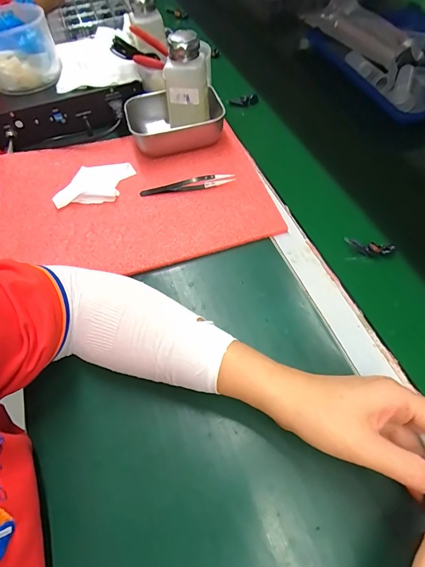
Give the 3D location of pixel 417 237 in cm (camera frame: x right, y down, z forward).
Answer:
(49.1, -11.1, 81.2)

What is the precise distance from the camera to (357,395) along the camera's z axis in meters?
0.232

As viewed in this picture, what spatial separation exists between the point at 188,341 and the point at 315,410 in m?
0.108

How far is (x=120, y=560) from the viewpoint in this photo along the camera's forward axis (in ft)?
0.834

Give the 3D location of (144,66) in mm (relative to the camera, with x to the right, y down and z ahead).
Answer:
(-103, -326, 508)

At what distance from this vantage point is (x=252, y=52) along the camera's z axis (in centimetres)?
82.8

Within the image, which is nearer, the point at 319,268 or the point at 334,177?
the point at 319,268

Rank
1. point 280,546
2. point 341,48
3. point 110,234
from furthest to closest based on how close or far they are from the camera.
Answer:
point 341,48 > point 110,234 > point 280,546

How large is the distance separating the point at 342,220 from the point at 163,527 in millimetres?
730

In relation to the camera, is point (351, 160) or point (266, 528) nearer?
point (266, 528)

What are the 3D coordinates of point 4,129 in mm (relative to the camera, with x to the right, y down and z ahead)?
(-301, -222, 490)

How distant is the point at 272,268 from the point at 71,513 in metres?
0.293

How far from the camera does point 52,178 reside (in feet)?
1.528

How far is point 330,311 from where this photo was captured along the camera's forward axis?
1.144ft

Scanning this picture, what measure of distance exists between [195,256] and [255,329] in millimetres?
114

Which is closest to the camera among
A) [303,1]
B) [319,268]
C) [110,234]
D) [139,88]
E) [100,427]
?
[100,427]

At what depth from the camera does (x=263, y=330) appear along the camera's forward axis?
13.54 inches

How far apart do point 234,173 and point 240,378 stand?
0.298 meters

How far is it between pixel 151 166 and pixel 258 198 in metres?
0.162

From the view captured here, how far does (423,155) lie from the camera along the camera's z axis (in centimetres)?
71.7

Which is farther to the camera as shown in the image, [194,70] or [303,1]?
[303,1]

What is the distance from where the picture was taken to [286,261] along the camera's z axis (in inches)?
15.33

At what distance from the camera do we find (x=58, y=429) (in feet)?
0.987
